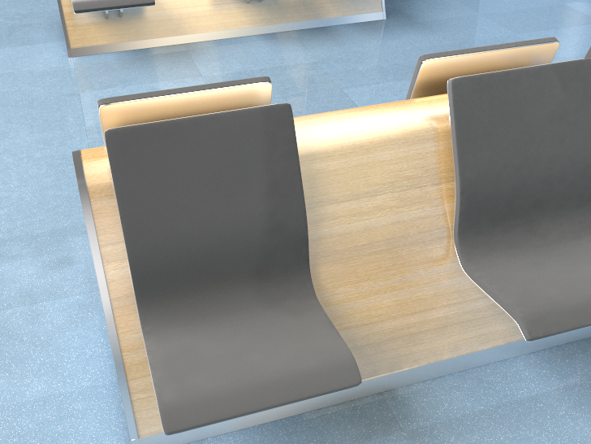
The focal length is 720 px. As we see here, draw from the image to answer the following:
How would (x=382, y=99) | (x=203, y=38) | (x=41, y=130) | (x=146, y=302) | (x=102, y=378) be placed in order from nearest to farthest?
(x=146, y=302) → (x=102, y=378) → (x=41, y=130) → (x=382, y=99) → (x=203, y=38)

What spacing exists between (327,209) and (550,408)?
917mm

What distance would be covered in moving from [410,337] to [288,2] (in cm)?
350

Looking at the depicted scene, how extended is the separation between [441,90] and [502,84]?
0.90 ft

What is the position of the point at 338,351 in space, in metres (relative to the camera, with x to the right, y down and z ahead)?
(0.11, 0.33, 1.82)

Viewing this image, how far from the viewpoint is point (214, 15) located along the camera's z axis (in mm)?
5013

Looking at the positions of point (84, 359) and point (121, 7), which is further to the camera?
point (121, 7)

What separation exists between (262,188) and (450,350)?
2.77ft

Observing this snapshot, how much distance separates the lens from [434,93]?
2327mm

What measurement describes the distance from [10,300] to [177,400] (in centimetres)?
126

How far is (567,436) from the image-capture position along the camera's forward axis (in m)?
2.08

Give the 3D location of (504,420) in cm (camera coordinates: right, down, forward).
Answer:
(63, 59, 214)

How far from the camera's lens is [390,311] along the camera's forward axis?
7.22 ft

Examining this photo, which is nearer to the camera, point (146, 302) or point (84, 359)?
point (146, 302)

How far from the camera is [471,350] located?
7.58 feet

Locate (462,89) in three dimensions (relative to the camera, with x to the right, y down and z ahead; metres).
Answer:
(0.48, -0.38, 2.05)

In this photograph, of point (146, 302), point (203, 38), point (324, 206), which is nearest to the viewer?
point (146, 302)

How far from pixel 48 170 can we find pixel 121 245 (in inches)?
69.5

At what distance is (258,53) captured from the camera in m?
4.81

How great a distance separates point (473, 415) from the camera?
216cm

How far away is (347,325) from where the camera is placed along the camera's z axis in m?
2.17

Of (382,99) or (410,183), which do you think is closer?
(410,183)

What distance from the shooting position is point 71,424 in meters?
2.17
